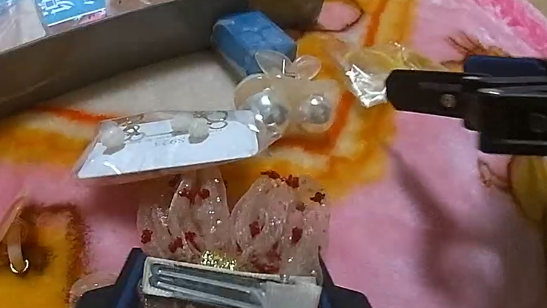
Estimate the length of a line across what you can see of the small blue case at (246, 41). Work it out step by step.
True size ≈ 3.6 cm
Endpoints: (218, 54), (280, 28)
Size in the image = √((280 − 218)² + (54 − 28)²) = 67 px
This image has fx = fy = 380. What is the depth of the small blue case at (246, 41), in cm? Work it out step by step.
Depth = focal length × true size ÷ size in the image = 380 × 3.6 ÷ 67 = 20.4 cm
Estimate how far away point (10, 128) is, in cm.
16.7
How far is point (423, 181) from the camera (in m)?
0.163
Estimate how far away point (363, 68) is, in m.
0.191
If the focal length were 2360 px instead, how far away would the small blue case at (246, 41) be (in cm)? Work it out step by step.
Depth = focal length × true size ÷ size in the image = 2360 × 3.6 ÷ 67 = 126.8 cm
